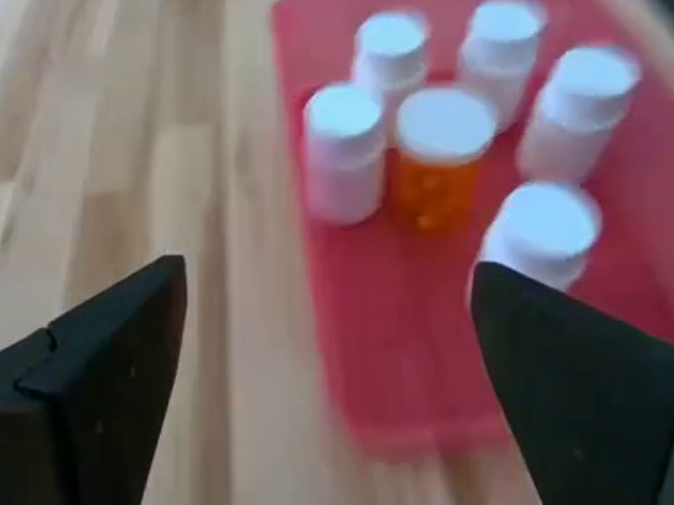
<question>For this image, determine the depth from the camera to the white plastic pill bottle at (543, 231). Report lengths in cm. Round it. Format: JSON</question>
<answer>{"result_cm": 22}</answer>
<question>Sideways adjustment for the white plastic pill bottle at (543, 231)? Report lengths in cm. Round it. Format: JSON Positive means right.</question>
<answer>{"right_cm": 9}</answer>
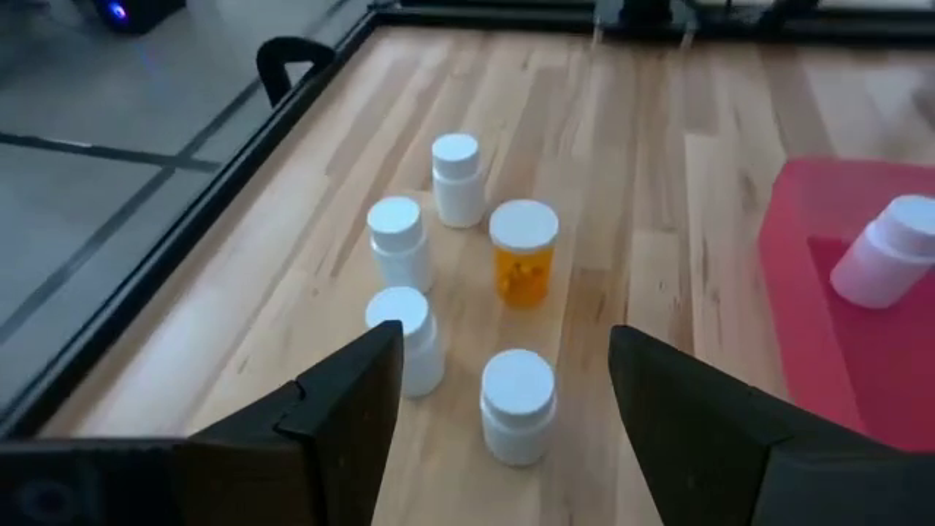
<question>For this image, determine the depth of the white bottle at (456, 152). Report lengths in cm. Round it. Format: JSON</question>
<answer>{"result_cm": 35}</answer>
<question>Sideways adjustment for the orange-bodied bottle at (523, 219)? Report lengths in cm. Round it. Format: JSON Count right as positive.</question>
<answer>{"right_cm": 2}</answer>
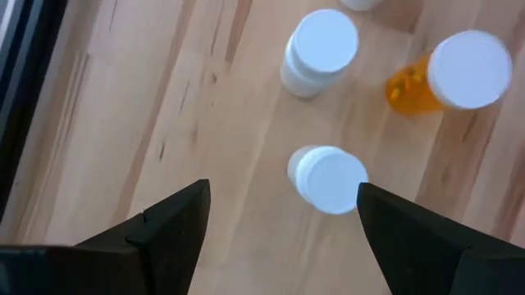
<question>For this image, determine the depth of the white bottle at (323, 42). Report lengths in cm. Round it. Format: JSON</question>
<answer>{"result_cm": 14}</answer>
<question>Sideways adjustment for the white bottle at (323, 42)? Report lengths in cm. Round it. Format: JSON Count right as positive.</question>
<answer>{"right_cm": 2}</answer>
